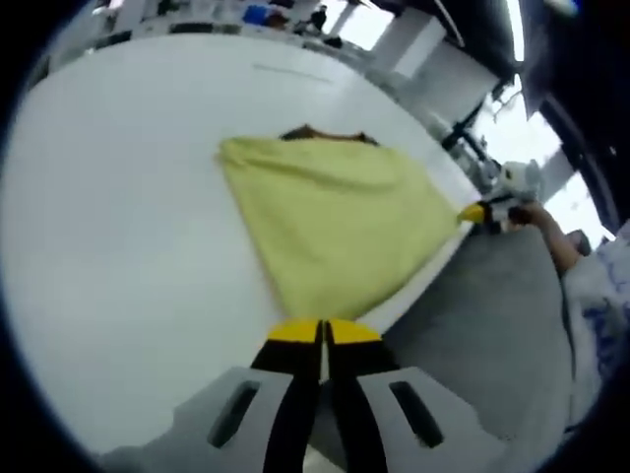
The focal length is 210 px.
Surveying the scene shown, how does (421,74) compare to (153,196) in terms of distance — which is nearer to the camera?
(153,196)

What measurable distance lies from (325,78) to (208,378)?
73.1 cm

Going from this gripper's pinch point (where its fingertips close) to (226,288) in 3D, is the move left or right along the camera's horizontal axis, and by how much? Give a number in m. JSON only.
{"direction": "left", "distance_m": 0.061}

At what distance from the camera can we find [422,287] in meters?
0.213

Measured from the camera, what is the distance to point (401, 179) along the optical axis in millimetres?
302

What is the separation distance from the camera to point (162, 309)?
96 millimetres

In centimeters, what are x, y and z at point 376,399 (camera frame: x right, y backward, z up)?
(1.6, -4.6, -5.0)

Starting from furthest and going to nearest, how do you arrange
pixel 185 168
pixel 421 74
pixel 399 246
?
1. pixel 421 74
2. pixel 399 246
3. pixel 185 168

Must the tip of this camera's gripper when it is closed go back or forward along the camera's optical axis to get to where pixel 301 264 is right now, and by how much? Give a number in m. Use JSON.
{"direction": "forward", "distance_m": 0.033}

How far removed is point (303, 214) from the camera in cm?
18.2

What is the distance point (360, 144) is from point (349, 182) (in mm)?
127

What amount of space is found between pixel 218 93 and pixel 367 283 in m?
0.339

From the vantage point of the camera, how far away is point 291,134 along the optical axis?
9.67 inches

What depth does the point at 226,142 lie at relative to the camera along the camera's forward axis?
0.580 ft

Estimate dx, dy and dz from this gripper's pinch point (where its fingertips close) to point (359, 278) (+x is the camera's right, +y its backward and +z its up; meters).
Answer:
(0.034, -0.048, 0.012)

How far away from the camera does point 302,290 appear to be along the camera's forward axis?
0.483ft

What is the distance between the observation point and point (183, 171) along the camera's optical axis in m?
0.154

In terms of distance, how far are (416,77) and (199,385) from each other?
5432 mm

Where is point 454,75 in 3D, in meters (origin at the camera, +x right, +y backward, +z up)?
(2.925, -2.953, 3.477)

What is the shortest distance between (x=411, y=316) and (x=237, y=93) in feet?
1.320

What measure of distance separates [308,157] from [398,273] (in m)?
0.160

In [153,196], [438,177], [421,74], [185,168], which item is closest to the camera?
[153,196]

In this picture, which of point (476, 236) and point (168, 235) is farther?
point (476, 236)

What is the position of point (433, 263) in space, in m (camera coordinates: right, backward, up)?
(0.147, -0.248, -0.041)

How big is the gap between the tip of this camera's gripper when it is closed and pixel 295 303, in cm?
2.2

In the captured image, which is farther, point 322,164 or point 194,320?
point 322,164

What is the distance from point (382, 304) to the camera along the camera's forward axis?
0.580 feet
